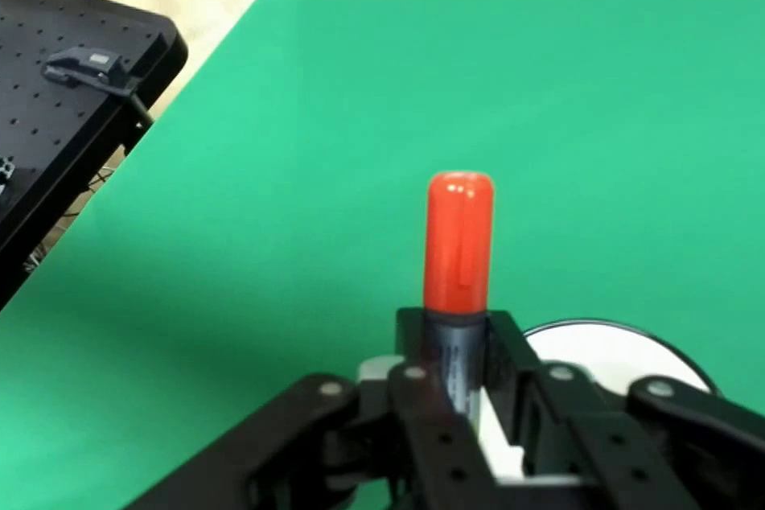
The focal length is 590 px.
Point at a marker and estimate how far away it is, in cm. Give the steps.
Pixel: (461, 192)
Endpoints: (424, 295), (486, 299)
Span in pixels = √((486 − 424)² + (299 − 295)²) = 62 px
Physical span ≈ 1.7 cm
Depth = focal length × physical span / span in pixels = 590 × 1.7 / 62 = 16.2 cm
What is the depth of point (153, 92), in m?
0.507
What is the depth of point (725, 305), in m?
0.295
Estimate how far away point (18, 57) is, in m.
0.529
